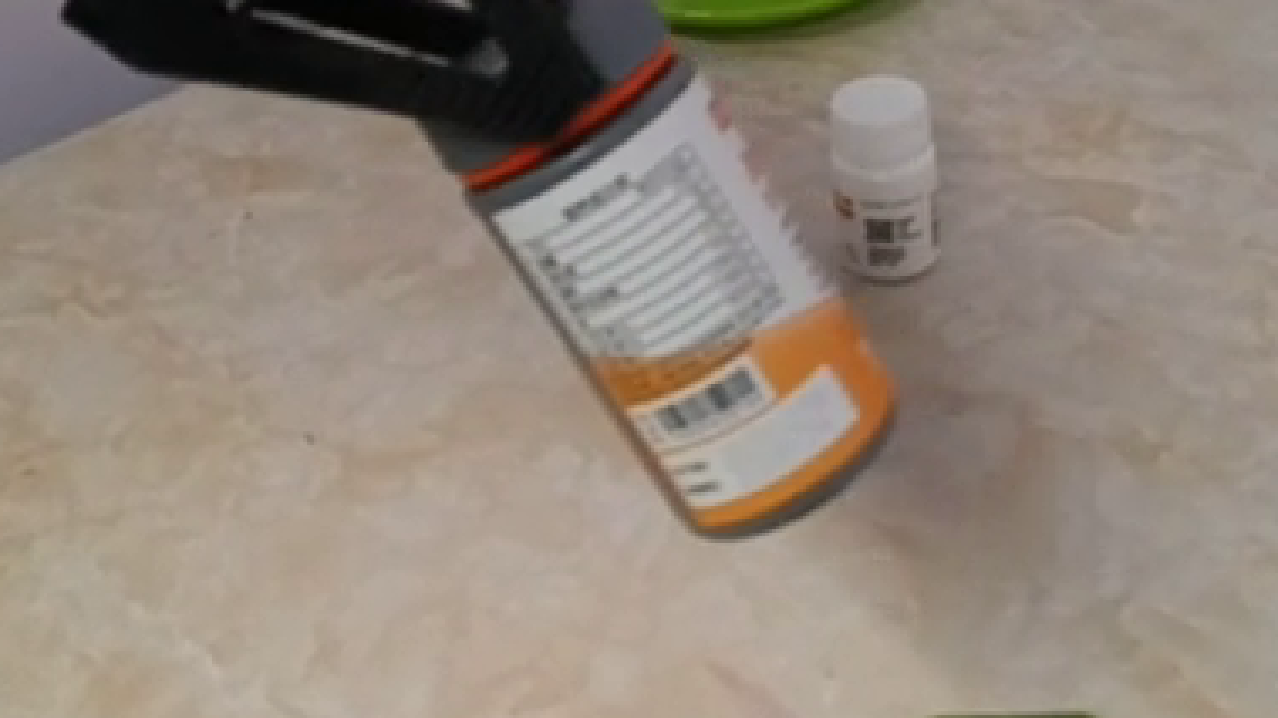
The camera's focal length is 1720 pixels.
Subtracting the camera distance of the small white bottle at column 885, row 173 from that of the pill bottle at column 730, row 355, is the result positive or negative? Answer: negative
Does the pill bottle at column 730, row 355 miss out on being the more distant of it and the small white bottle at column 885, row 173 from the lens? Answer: yes
